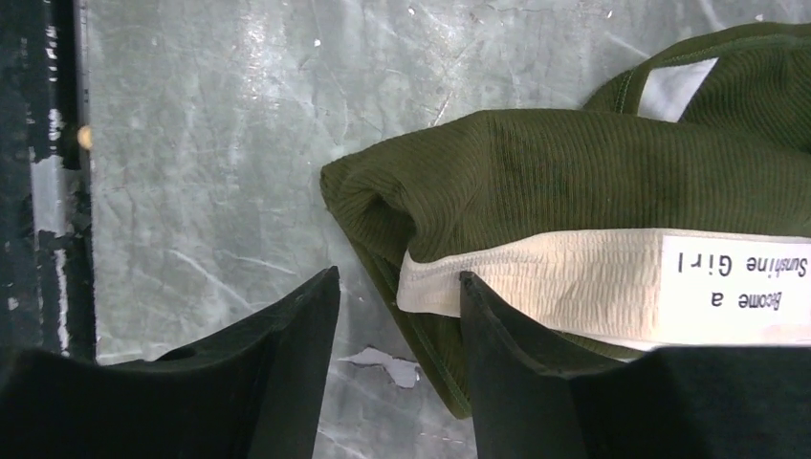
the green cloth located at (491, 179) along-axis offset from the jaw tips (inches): 0.7
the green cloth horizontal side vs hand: right
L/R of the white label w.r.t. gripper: right
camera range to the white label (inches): 5.1
